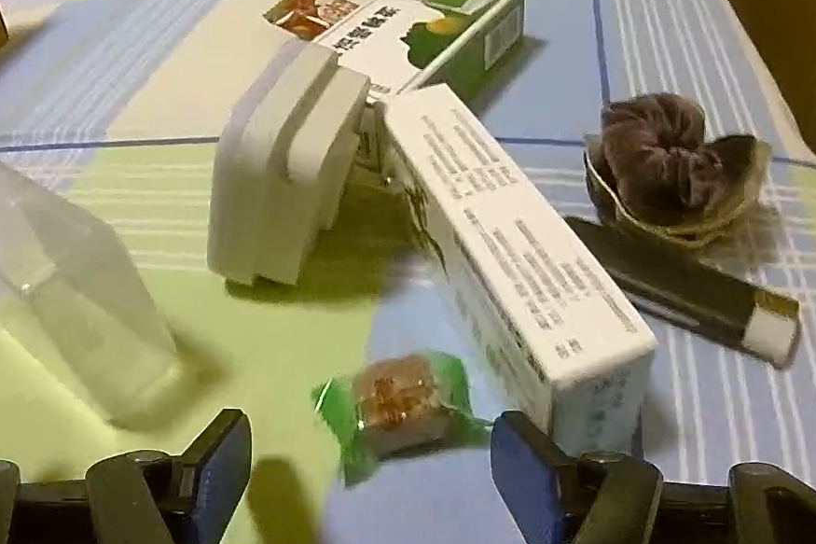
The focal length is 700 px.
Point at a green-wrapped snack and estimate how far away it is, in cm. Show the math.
Pixel: (405, 402)
Edge pixels: (334, 434), (467, 382)
Span in pixels = √((467 - 334)² + (434 - 382)²) = 143 px
Physical span ≈ 3.7 cm
Distance from the camera = focal length × physical span / span in pixels = 700 × 3.7 / 143 = 18.1 cm
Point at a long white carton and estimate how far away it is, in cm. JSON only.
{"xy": [565, 343], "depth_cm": 14.5}
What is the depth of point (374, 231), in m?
0.24
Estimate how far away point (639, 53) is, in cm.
30.3
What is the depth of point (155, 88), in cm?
33.4
